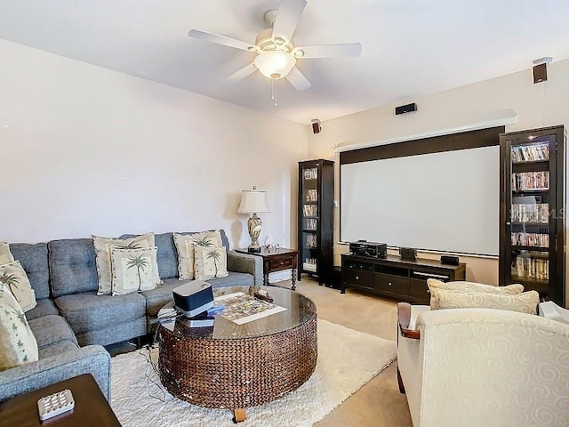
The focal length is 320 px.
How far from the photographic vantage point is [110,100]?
3.31 metres

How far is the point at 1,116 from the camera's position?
2.74 metres

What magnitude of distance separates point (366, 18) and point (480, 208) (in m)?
2.42

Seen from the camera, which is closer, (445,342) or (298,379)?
(445,342)

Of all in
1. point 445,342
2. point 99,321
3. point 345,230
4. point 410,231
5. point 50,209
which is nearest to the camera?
point 445,342

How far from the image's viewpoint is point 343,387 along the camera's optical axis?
6.77 feet

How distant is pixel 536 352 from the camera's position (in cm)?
119

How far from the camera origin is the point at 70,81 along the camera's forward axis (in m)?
3.07

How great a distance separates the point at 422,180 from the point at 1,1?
13.9 feet

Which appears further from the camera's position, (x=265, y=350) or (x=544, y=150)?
(x=544, y=150)

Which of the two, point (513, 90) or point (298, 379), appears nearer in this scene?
point (298, 379)

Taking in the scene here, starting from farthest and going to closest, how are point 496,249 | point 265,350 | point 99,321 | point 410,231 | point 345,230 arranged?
point 345,230 → point 410,231 → point 496,249 → point 99,321 → point 265,350

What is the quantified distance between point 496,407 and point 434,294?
50cm

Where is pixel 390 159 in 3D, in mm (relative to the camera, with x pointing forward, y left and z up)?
(4367, -1433, 725)

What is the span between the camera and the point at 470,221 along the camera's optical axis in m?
3.67

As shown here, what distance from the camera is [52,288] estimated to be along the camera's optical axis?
265cm

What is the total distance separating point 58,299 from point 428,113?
14.2 feet

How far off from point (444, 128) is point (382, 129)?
0.87m

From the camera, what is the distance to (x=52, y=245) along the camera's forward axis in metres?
2.76

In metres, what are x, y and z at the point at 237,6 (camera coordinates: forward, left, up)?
(2.25, 0.32, 1.43)

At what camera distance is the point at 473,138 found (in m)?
3.64

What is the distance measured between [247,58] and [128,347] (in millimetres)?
2774

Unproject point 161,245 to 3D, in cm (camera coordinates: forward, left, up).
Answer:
(333, 127, -33)
